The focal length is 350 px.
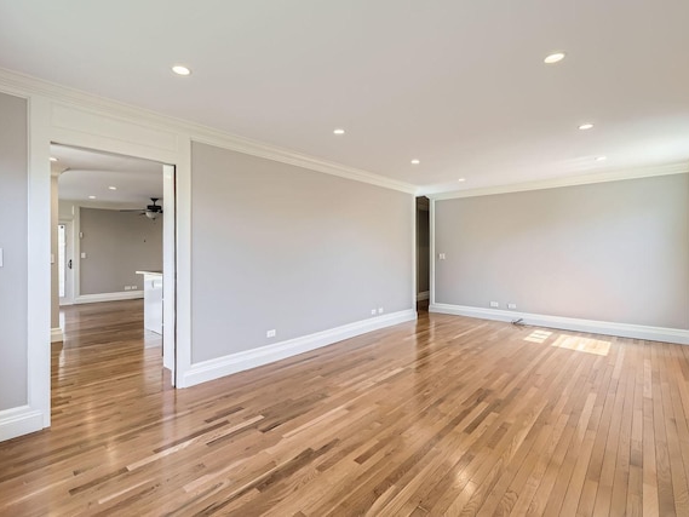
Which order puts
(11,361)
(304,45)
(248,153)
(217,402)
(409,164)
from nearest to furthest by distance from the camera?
(304,45) → (11,361) → (217,402) → (248,153) → (409,164)

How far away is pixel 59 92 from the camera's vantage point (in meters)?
2.69

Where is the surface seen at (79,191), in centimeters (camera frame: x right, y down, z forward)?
(-592, -148, 768)

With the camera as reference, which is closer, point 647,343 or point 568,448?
point 568,448

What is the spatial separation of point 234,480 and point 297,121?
300cm

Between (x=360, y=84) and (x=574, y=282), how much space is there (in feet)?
18.0

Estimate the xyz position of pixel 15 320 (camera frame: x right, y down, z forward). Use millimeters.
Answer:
(-2478, 464, 2571)

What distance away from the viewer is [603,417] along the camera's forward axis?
3.05 meters

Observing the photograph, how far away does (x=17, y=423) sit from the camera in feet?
8.37

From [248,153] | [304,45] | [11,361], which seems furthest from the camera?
[248,153]

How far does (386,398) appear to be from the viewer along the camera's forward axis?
3.34m

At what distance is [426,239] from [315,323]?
565 cm

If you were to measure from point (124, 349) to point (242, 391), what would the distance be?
2536 millimetres

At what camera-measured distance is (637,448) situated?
257 centimetres

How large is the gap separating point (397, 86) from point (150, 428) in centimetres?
328

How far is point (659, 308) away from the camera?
553cm

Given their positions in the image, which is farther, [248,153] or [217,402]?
[248,153]

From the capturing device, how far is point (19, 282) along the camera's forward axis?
259 cm

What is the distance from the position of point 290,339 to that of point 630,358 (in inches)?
173

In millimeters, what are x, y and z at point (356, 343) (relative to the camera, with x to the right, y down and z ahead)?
(173, 1267, 5286)

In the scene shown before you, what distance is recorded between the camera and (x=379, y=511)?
6.19 feet

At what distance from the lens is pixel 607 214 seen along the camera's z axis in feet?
19.3

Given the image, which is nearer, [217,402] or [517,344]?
[217,402]
